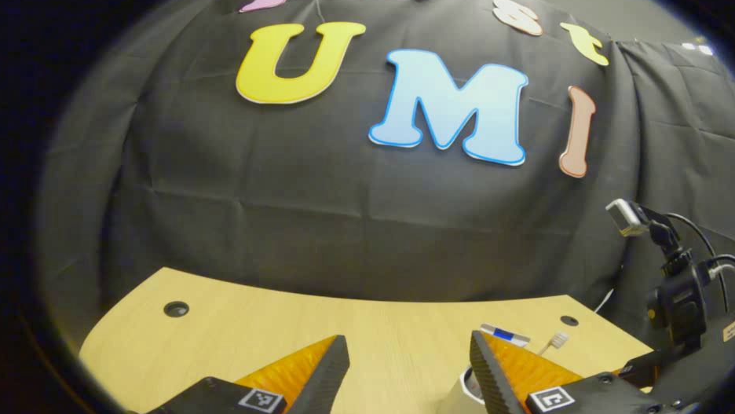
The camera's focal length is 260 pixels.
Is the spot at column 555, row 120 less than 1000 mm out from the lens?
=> yes
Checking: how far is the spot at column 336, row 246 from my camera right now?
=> The spot at column 336, row 246 appears at a camera distance of 633 mm.
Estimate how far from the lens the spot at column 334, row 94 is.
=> The z-distance from the camera to the spot at column 334, row 94 is 599 mm.
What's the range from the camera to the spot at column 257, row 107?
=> Measured from the camera, the spot at column 257, row 107 is 586 mm away.
